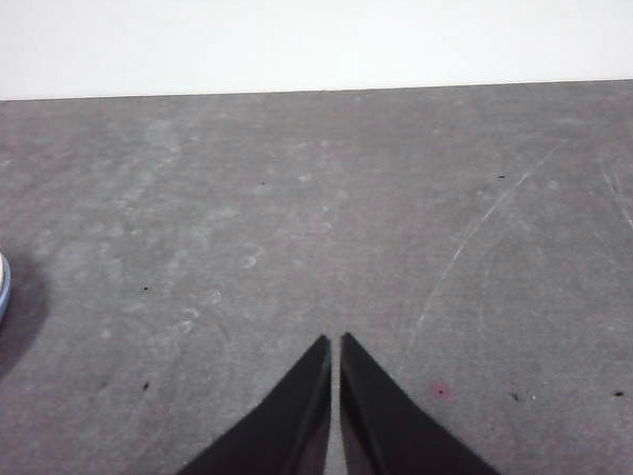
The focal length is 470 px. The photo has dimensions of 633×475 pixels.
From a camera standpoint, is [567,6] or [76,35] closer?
[567,6]

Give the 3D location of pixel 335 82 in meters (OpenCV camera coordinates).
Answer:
(0.027, -0.223, 0.684)

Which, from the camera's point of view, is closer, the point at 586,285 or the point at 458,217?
the point at 586,285

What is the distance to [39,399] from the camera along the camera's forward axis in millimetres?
261

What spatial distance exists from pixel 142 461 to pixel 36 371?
9.8 cm

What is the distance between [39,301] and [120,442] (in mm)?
144

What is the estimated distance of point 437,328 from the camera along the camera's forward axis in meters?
0.289

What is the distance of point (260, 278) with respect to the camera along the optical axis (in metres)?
0.339

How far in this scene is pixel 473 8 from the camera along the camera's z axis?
2.047 ft

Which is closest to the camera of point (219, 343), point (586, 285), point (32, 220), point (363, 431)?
point (363, 431)

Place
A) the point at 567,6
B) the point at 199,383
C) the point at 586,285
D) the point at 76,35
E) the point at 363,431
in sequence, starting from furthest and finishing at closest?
the point at 76,35 > the point at 567,6 > the point at 586,285 > the point at 199,383 > the point at 363,431

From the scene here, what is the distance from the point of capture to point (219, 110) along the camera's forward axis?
25.36 inches

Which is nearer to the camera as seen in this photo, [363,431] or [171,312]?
[363,431]

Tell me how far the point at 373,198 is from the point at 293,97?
1.018ft

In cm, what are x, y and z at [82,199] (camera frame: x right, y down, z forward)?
(-21.7, -3.5, 45.2)

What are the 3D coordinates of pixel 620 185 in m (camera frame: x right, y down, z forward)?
(0.275, -0.047, 0.422)

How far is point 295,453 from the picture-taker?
0.240ft

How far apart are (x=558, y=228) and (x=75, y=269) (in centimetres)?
37.1

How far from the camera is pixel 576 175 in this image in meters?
0.442

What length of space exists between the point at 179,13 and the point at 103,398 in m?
0.546

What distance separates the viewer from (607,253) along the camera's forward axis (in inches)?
13.41

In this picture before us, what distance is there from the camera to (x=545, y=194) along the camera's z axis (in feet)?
1.367

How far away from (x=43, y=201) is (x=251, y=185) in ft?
0.628
